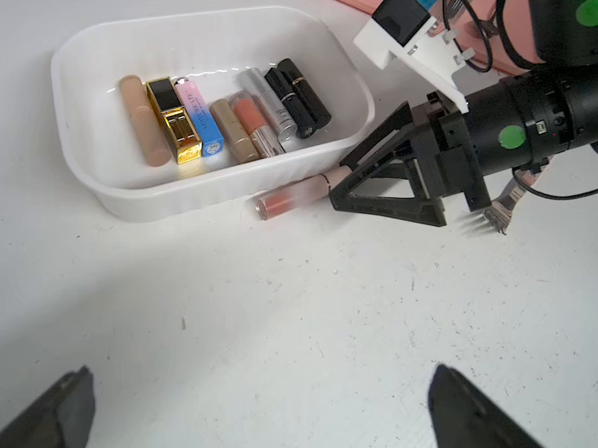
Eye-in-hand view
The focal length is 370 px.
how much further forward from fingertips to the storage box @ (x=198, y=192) 17.6 centimeters.
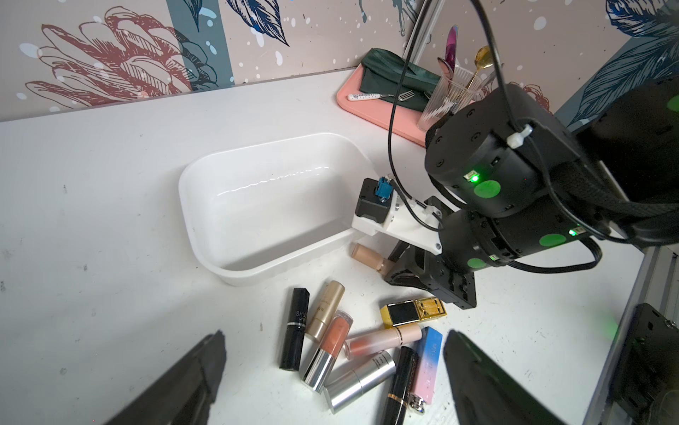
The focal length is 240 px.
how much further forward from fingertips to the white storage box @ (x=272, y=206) 24.9 centimeters.
